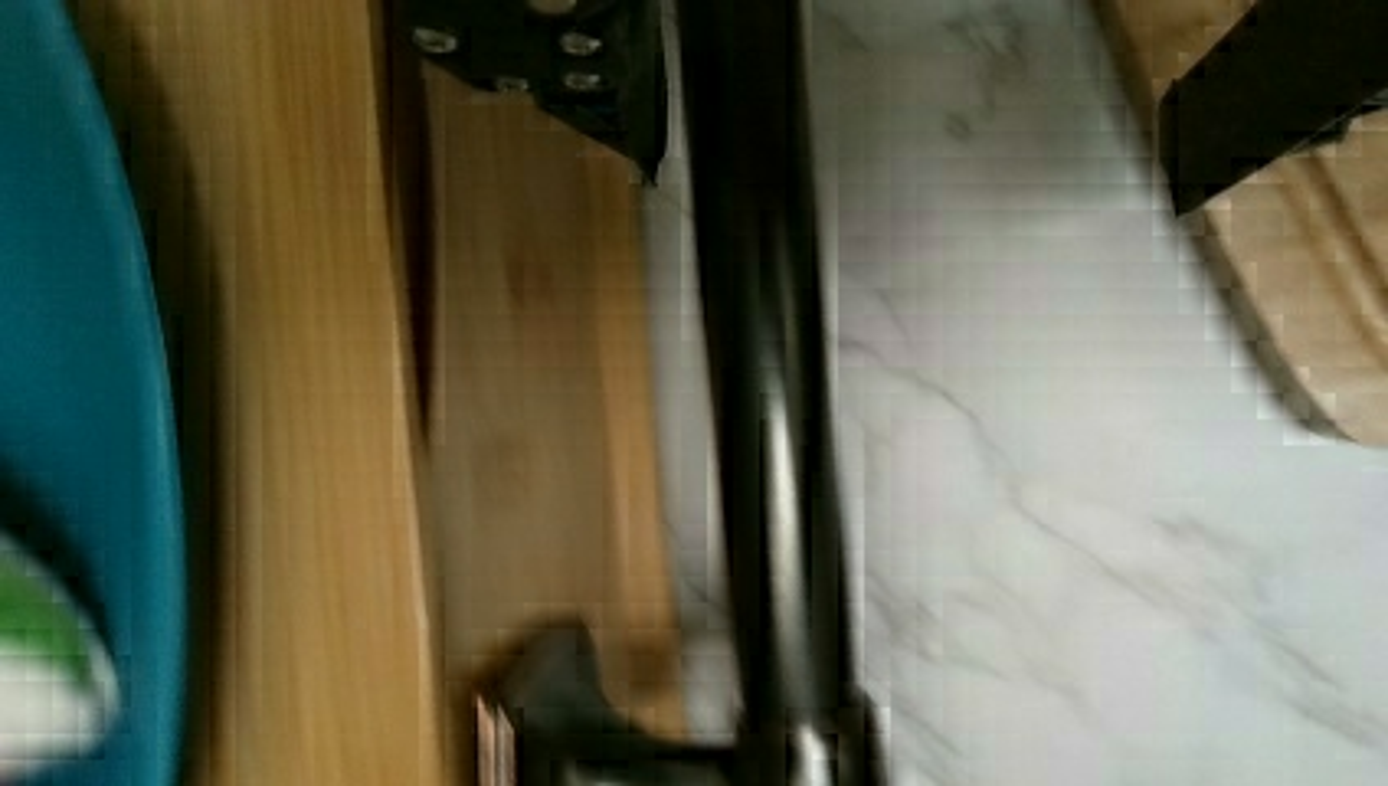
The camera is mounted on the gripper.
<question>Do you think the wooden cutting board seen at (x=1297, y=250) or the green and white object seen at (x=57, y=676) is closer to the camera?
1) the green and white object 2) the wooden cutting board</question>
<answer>1)</answer>
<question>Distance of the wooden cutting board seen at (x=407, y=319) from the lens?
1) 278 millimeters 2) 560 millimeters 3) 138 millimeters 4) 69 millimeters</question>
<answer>3)</answer>
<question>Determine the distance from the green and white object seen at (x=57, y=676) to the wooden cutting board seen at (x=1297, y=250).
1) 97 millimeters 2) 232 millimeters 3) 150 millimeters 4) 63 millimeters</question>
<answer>2)</answer>
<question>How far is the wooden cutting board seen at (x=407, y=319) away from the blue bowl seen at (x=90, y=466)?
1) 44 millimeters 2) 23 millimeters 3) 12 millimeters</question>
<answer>1)</answer>
